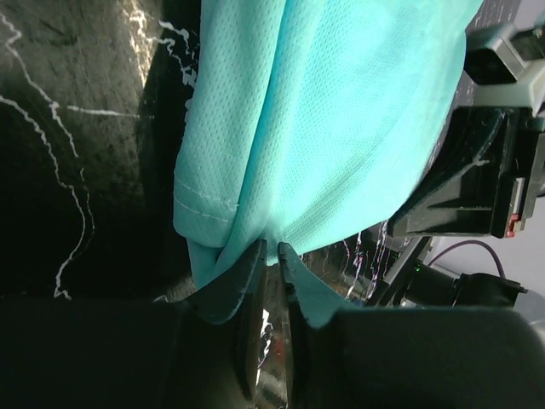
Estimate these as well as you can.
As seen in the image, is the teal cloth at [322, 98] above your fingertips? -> Yes.
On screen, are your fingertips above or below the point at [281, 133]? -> The fingertips appear below the point at [281, 133] in the 2D image.
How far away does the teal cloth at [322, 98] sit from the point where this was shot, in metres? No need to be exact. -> Close to 0.13 m.
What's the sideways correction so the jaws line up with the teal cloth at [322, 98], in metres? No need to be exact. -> For the teal cloth at [322, 98]: 0.02 m to the right.
